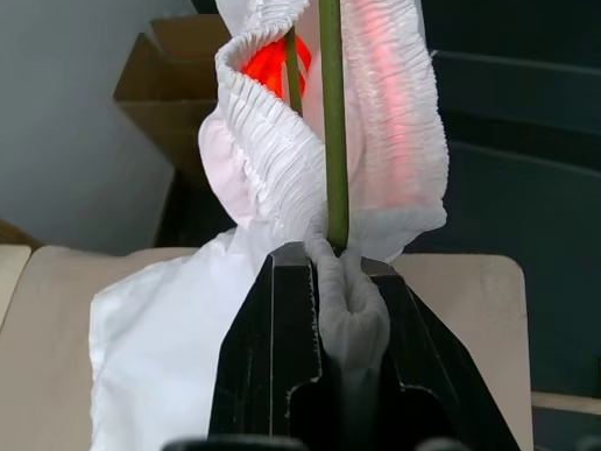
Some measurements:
Relative to the camera, the spot at (29,358) sits at a depth of 15 in.
Relative to the camera, the spot at (268,196) sits at a depth of 5 in.
Relative to the camera, the spot at (19,260) sits at a depth of 17 in.
Relative to the camera, the spot at (509,317) sits at a depth of 12 in.
